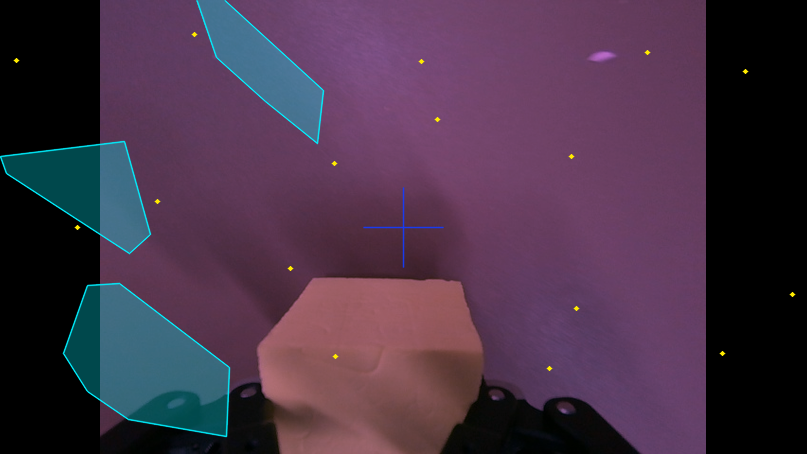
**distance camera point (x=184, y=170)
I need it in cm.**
17.1 cm

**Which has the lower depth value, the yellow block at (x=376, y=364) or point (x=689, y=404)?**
the yellow block at (x=376, y=364)

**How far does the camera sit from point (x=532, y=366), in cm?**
18.4 cm

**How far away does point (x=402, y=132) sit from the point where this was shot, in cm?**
16.5 cm

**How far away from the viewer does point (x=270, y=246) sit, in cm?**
17.7 cm

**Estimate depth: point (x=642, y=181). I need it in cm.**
16.5 cm

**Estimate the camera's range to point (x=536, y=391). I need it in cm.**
18.7 cm

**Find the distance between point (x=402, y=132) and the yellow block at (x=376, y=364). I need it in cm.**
10.2 cm

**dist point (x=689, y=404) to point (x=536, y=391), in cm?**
7.8 cm

